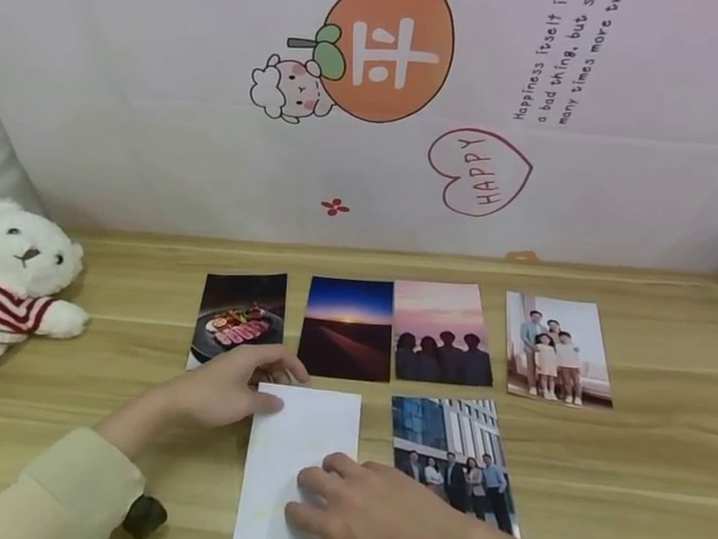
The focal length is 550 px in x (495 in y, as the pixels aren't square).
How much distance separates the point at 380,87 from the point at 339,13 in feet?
0.294

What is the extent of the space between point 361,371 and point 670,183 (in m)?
0.395

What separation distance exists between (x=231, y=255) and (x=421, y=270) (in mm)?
247

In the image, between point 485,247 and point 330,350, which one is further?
point 485,247

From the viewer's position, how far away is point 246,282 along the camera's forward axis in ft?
2.239

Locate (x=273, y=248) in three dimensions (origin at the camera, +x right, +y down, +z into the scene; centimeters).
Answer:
(-11.4, -3.1, 72.1)

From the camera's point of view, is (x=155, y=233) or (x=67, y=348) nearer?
(x=67, y=348)

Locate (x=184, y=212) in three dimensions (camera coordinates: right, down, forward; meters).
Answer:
(-0.226, -0.081, 0.689)

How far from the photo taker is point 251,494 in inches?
19.28

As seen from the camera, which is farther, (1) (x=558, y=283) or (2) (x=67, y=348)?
(1) (x=558, y=283)

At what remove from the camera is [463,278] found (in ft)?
2.317

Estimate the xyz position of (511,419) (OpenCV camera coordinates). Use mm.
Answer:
(148, 162, 571)

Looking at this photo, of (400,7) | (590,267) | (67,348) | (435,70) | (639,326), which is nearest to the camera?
(400,7)

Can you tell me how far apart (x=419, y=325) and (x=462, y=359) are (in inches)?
2.45

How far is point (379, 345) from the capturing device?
621 millimetres

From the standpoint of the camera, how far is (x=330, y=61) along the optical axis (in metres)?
0.504

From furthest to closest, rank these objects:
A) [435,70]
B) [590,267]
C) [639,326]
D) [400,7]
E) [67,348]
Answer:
1. [590,267]
2. [639,326]
3. [67,348]
4. [435,70]
5. [400,7]

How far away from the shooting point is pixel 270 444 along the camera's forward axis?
1.675 feet

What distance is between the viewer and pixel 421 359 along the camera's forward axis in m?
0.614

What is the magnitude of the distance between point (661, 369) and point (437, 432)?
0.845ft

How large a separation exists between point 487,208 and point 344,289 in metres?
0.202

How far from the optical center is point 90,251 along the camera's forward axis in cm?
70.1

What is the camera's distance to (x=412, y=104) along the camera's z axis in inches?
21.49
